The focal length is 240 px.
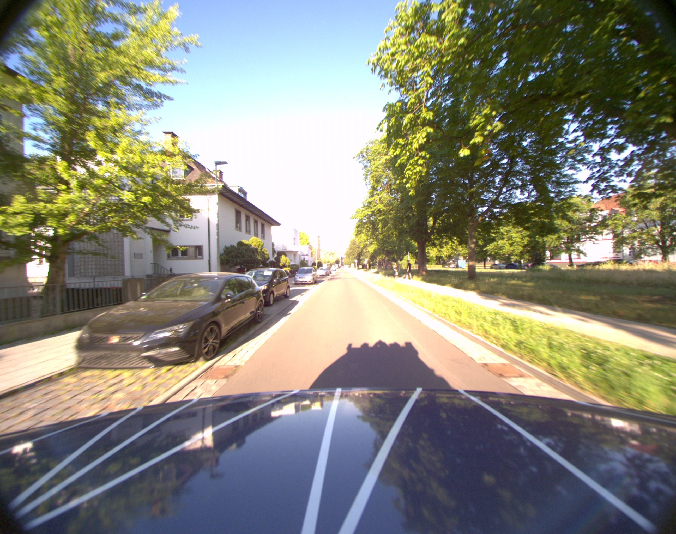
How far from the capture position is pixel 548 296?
32.8 feet

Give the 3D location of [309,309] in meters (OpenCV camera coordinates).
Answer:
(-1.17, 1.54, 9.28)

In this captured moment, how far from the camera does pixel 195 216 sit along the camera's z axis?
309 inches

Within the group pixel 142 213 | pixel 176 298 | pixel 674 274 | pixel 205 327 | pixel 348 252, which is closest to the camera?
pixel 205 327

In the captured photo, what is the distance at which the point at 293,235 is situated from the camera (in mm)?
48948

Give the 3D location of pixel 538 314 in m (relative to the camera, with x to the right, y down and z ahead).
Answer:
(6.63, 1.49, 7.89)

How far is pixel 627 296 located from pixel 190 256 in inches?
1002

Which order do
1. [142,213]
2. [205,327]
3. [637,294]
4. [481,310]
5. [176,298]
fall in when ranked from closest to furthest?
[205,327]
[176,298]
[142,213]
[481,310]
[637,294]

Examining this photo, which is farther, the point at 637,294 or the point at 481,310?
the point at 637,294

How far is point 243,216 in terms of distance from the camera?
934 inches

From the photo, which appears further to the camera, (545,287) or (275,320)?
(545,287)

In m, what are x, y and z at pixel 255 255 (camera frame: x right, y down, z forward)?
(-6.61, -1.15, 18.83)

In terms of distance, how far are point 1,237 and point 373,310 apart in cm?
968

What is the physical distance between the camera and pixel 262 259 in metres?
18.9

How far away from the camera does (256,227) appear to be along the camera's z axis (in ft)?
91.2

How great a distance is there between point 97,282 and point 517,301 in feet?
78.1

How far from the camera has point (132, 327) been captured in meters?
3.51

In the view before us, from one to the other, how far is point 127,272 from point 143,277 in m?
1.12

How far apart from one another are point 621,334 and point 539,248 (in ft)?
154

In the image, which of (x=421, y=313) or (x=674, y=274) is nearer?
(x=421, y=313)

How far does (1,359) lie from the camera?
4.34 m

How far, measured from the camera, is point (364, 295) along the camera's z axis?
49.4ft

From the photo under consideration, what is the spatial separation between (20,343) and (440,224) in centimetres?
2677
